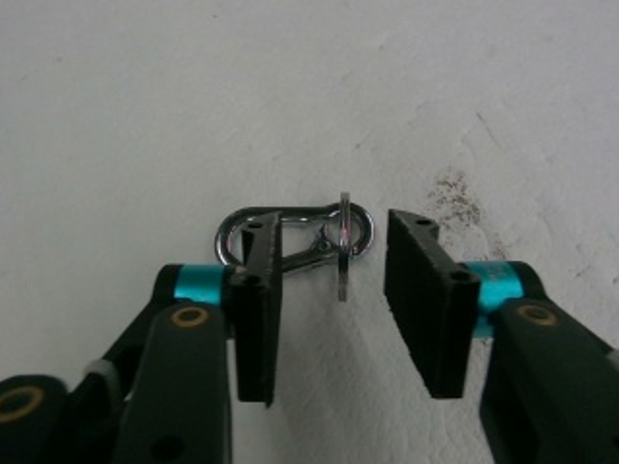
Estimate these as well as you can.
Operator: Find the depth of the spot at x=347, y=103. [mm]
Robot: 149 millimeters
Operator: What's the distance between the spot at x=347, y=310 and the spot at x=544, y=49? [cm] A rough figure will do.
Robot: 12 centimeters
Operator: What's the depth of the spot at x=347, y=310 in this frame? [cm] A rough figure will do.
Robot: 13 centimeters
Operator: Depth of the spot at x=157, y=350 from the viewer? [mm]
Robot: 59 millimeters
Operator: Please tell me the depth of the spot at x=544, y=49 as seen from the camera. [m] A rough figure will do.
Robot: 0.16 meters
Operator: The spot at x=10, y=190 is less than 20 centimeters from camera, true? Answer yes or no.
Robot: yes
